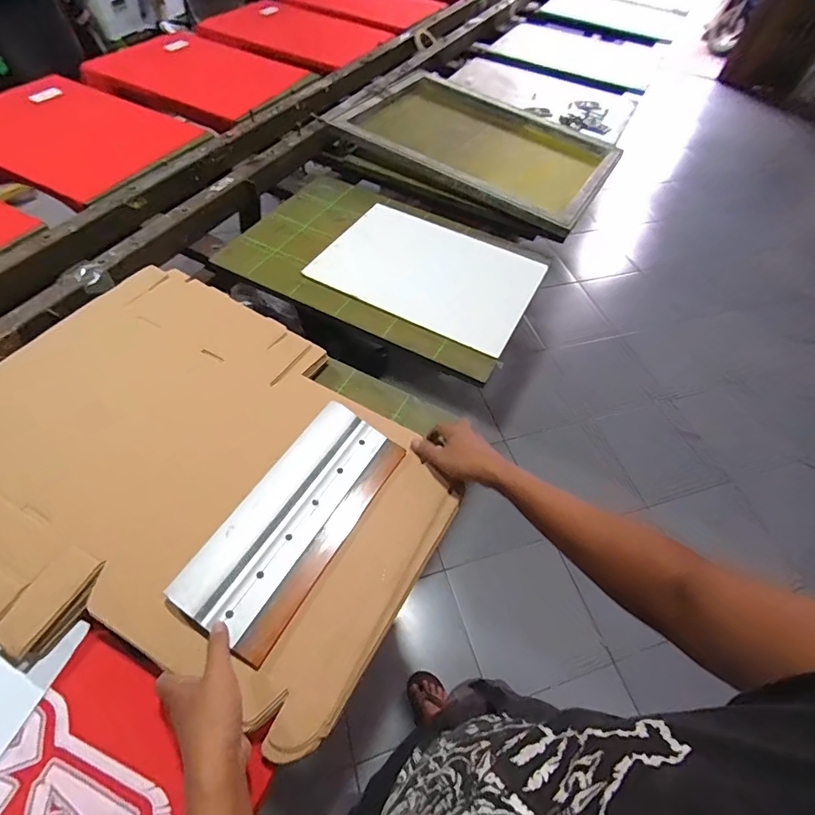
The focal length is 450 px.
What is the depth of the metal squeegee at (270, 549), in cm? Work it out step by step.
Edge pixels: (366, 421), (207, 633)
Actual span ≈ 31.9 cm
Span in pixels = sqrt((366 - 207)^2 + (633 - 421)^2) = 265 px
Distance = focal length * actual span / span in pixels = 450 * 31.9 / 265 = 54.2 cm
